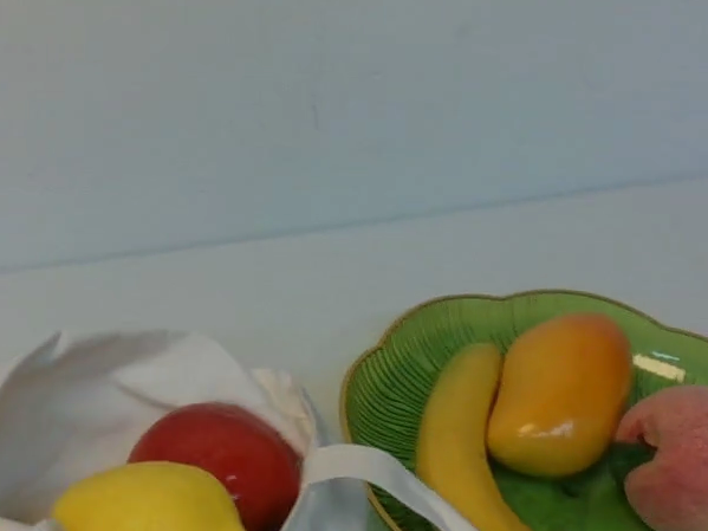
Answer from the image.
Operator: 10 centimetres wide hole, the mango seen at (569, 369) pass or not
True or false?
Robot: true
Operator: how far is the mango seen at (569, 369) from the lemon seen at (148, 513) in real life
Round it. Tell me briefly.
Robot: Straight line: 26 centimetres.
Operator: Which sits closer to the camera, the mango seen at (569, 369) or the lemon, in this frame? Tell me briefly.
Robot: The lemon is closest.
Operator: How far does the banana lie from the point of view of this shot? Round it. Tell me briefly.
Robot: I'd estimate 50 centimetres.
